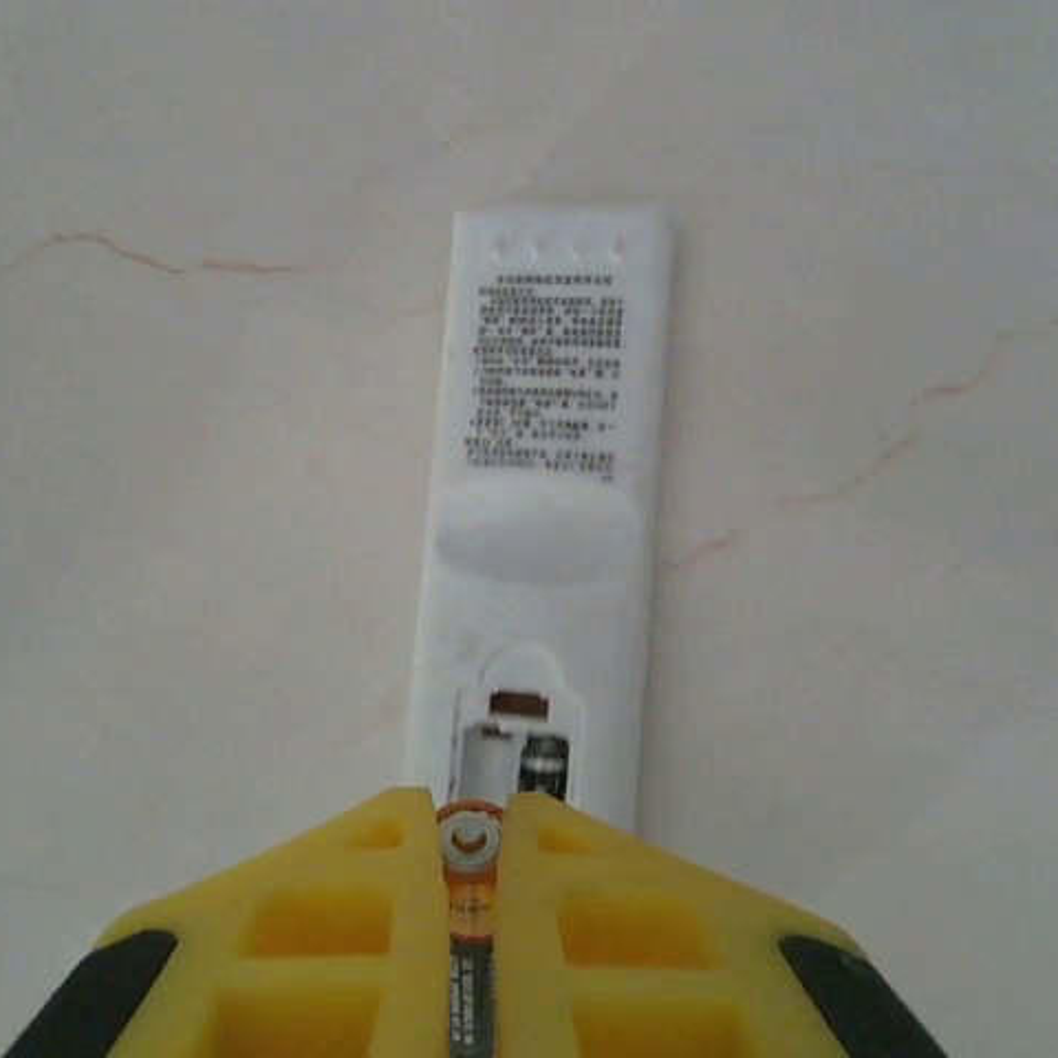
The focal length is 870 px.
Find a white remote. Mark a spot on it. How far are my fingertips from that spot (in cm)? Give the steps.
Where the fingertips would meet: pixel (475, 838), depth ~ 9.4 cm
White remote: pixel (538, 560), depth ~ 17.7 cm
Ahead = object depth - fingertip depth = 17.7 - 9.4 = 8.3 cm
Right of the fingertips ~ 1.4 cm
Down from the fingertips ~ -2.7 cm
Straight-line distance = sqrt(ahead**2 + right**2 + down**2) = sqrt(8.3**2 + 1.4**2 + (-2.7)**2) = 8.8 cm
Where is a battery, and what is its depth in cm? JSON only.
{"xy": [543, 772], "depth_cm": 17.0}
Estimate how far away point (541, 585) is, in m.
0.176
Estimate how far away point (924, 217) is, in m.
0.187
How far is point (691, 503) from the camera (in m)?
0.189
